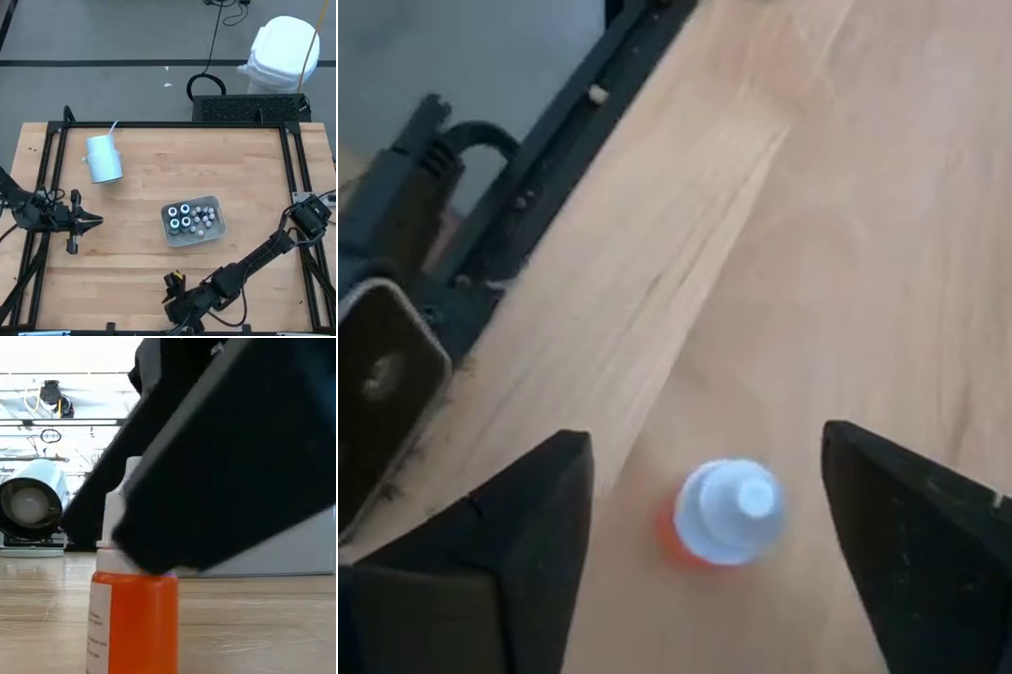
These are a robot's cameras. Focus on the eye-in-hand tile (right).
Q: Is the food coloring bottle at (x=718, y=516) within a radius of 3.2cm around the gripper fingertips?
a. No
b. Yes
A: b
